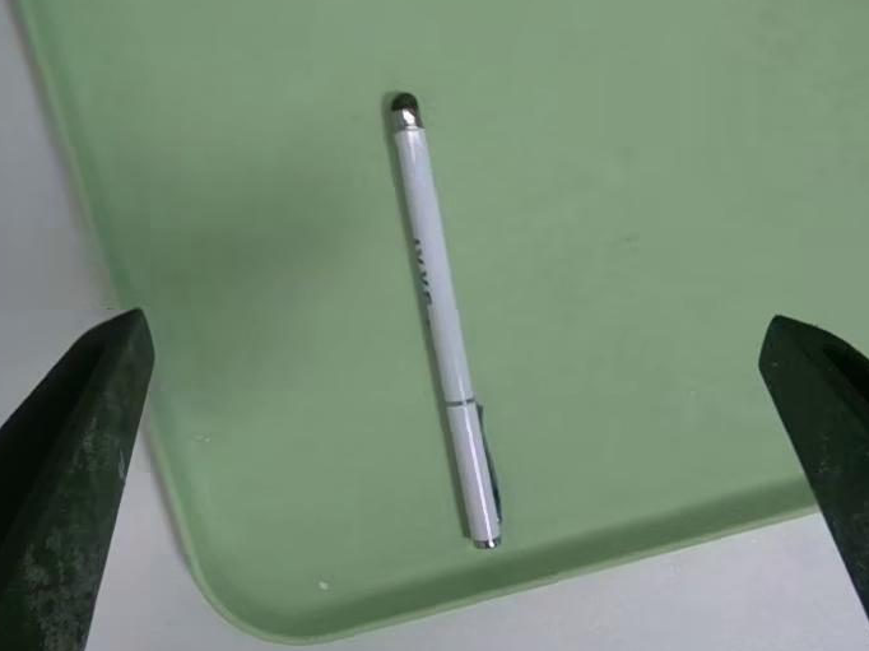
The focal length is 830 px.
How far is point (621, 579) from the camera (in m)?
0.269
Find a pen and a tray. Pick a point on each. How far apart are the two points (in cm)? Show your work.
Pen: at (465, 419), depth ≈ 25.1 cm
Tray: at (754, 133), depth ≈ 25.0 cm
Offset across the image ≈ 12.5 cm
Depth offset = 25.1 − 25.0 = 0.1 cm
Straight-line distance = √(offset across the image² + depth offset²) = √(12.5² + 0.1²) = 12.5 cm
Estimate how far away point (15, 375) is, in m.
0.250
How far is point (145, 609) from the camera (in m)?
0.262
